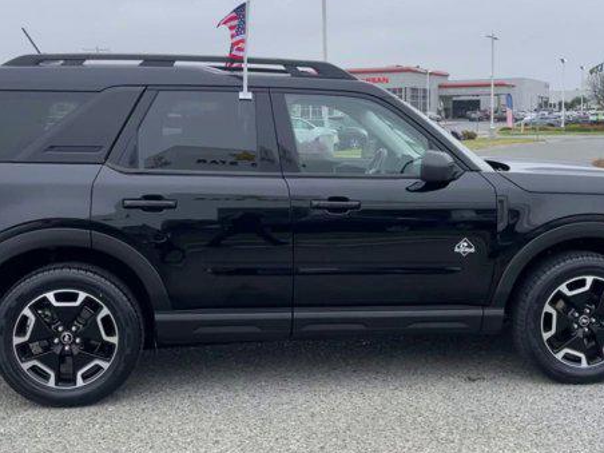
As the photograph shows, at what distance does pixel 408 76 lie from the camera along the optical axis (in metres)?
74.9

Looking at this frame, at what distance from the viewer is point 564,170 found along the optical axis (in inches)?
187

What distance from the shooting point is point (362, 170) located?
4.36 meters

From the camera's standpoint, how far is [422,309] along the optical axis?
14.3 ft

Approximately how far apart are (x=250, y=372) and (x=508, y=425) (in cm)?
164

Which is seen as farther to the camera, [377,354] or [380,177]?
[377,354]

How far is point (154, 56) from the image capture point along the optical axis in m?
4.57

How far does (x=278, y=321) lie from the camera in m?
4.27

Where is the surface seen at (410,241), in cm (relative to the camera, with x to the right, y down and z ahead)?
(61, 8, 427)

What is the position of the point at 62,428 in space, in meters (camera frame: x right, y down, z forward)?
(-1.24, 1.04, 3.95)

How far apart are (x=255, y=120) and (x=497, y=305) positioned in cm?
174

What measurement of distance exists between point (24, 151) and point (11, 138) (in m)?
0.11

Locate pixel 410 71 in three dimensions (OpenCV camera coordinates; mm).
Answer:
(10724, -15265, 75320)

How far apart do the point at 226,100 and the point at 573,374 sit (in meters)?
2.55

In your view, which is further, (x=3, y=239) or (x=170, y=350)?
(x=170, y=350)

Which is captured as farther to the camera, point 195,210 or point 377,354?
point 377,354

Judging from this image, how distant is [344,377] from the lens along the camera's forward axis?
4.68 m

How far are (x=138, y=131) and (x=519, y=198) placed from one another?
2.18 metres

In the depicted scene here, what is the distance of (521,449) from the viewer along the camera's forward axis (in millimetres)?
3639

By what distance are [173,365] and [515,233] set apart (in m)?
2.31

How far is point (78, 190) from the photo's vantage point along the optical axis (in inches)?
161
